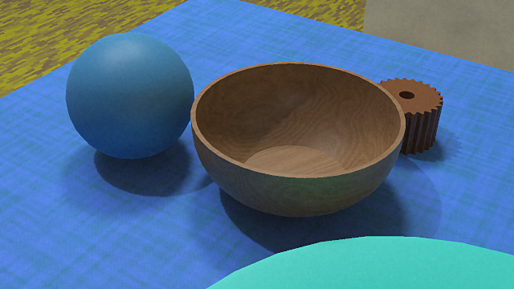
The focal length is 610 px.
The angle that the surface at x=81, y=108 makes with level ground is 77 deg.
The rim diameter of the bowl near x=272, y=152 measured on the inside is 8.4 cm.
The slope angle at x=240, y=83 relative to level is 86 deg.
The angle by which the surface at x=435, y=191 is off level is 0 deg.
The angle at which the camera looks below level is 35 deg.
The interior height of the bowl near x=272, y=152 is 3.4 cm.
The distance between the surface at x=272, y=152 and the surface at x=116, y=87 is 8.0 cm.
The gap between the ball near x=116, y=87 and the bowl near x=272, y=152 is 0.5 cm.
